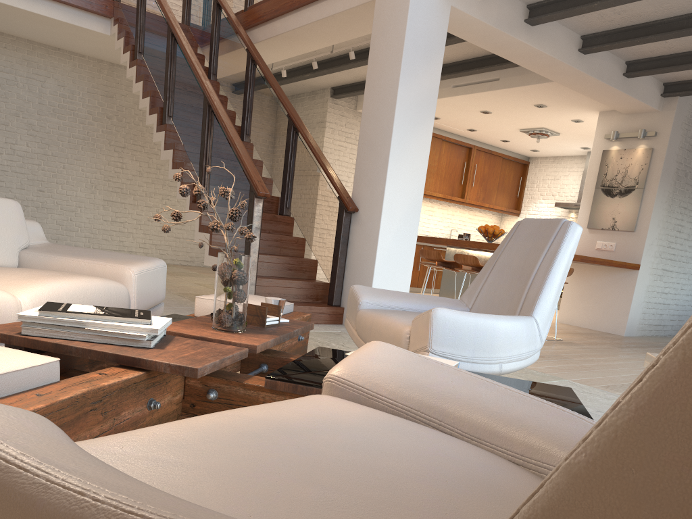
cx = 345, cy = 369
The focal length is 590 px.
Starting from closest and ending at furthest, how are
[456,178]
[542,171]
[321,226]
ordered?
1. [321,226]
2. [456,178]
3. [542,171]

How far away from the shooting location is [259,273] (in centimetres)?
534

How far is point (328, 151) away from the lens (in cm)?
943

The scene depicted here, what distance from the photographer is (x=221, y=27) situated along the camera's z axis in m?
6.98

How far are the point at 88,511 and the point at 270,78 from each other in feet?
21.2

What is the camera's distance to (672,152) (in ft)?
23.6

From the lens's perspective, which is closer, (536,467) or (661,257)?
(536,467)

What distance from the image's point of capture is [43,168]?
846 centimetres

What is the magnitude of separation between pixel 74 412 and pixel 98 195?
28.7ft

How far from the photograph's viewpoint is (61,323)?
1.68m

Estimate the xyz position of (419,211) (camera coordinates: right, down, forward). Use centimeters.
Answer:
(65, -139, 519)

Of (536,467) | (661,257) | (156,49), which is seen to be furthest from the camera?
(661,257)

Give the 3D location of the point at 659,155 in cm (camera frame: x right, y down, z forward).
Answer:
(382, -261, 718)

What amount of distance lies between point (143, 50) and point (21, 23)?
202 cm

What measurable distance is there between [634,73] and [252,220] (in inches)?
185

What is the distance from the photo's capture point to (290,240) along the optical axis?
226 inches

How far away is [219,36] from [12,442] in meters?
7.71

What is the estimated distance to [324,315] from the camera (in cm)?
528

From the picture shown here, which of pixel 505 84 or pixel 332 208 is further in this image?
pixel 505 84

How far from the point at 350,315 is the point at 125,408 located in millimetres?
1899

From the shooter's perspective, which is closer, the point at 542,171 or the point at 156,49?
the point at 156,49

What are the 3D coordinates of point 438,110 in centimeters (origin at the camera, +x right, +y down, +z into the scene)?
(138, -388, 882)

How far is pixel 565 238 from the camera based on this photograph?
287 cm
